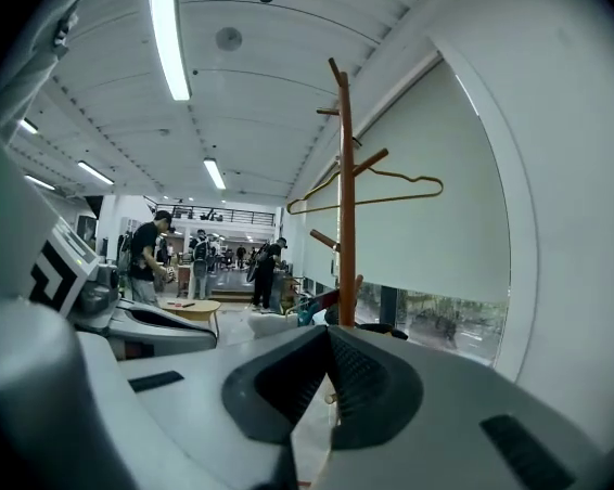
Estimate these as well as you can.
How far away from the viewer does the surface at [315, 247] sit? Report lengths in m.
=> It's 2.915 m away.
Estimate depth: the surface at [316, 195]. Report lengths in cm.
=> I'd say 312.2 cm.
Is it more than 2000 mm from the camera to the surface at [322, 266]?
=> yes
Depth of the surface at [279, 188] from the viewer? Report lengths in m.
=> About 4.162 m from the camera.
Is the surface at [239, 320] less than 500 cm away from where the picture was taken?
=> yes
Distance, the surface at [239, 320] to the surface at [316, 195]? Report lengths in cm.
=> Approximately 272.6 cm.
